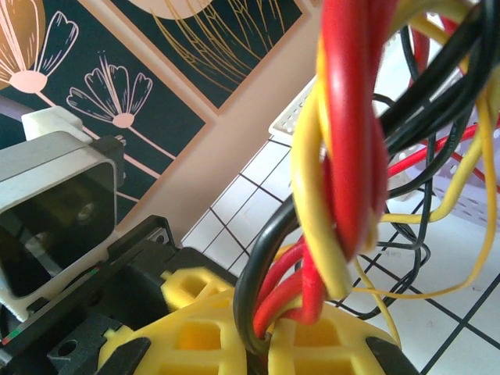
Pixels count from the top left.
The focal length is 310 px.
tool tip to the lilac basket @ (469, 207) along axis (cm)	16.4
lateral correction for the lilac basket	right
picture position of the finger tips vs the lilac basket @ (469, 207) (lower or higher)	lower
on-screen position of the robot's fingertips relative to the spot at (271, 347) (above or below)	above
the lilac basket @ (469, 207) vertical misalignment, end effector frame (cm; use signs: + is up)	-5.9
